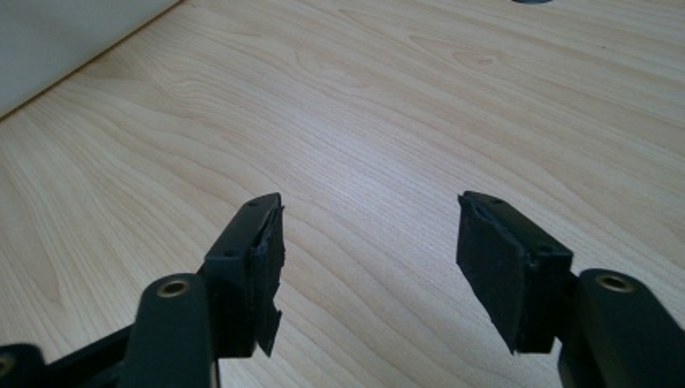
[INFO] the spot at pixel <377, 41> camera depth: 0.280 m
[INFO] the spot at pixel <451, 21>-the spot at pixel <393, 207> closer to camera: the spot at pixel <393, 207>
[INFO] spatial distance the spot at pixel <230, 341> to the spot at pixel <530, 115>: 0.219 m
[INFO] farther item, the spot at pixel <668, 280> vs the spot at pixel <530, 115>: the spot at pixel <530, 115>
